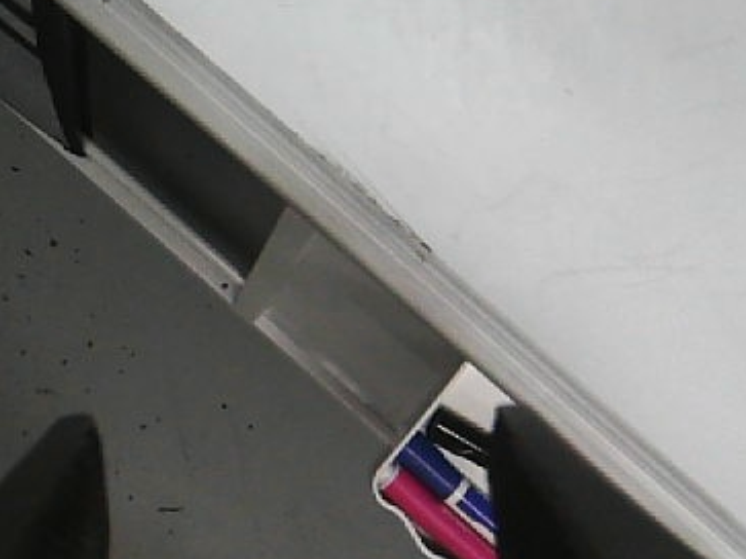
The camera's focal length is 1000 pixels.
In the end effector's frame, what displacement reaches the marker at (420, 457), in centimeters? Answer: 5.7 to the right, then 19.6 down, then 29.0 forward
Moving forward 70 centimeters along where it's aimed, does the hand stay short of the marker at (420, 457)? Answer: no
